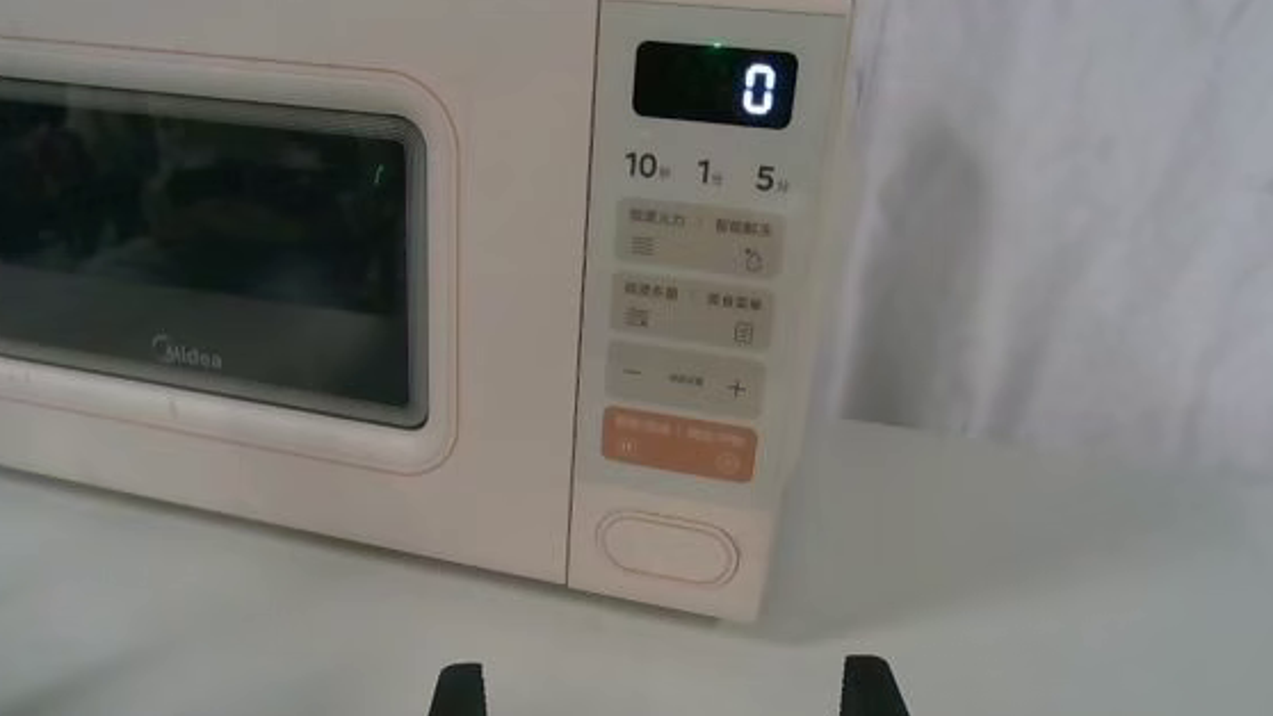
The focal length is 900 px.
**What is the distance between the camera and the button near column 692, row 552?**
36.3 centimetres

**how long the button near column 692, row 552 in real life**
5.7 centimetres

